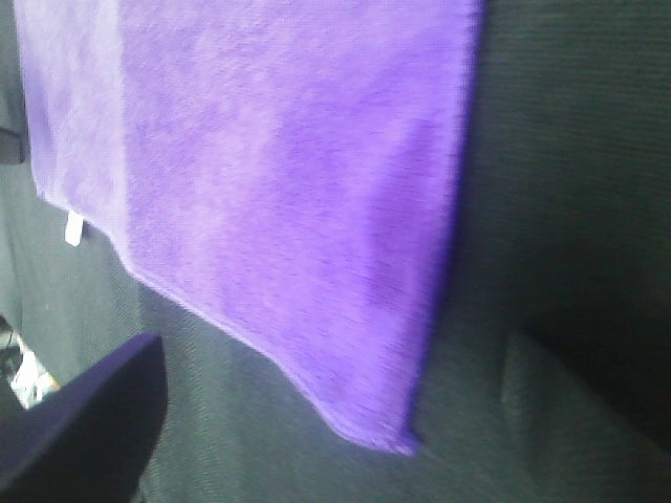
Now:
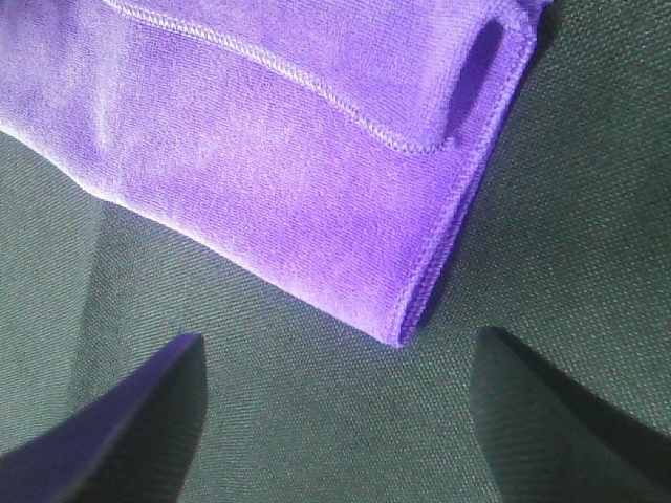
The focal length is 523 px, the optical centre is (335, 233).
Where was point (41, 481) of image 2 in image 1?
on the gripper
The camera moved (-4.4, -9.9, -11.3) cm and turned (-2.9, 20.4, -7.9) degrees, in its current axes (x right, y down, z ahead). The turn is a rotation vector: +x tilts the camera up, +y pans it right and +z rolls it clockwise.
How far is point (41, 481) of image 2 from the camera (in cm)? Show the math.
Match in image 1: it moves with the camera, so can't triangulate
Estimated depth ≈ 6.5 cm
